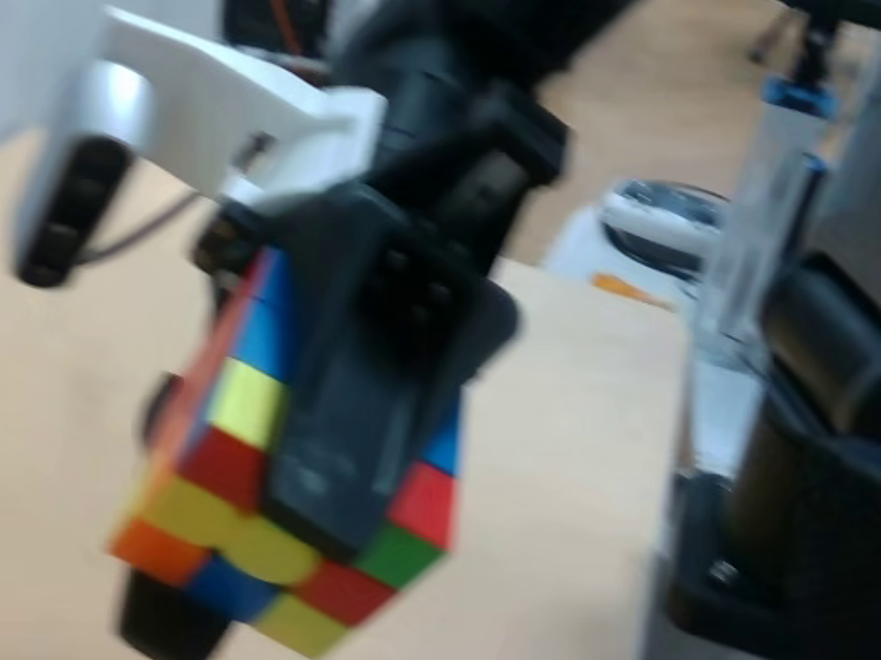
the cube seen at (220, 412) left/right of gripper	left
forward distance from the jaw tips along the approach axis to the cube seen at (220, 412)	58 mm
